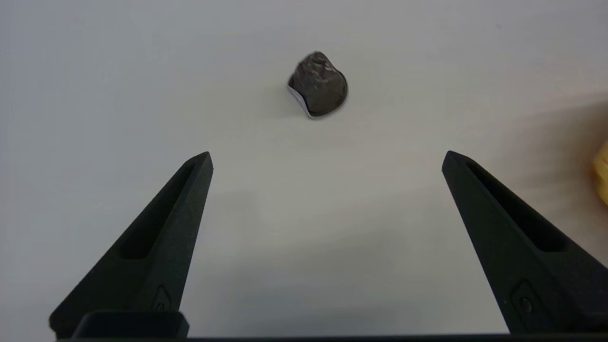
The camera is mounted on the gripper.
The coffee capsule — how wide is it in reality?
Approx. 36 mm.
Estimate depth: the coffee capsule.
Approx. 161 mm.
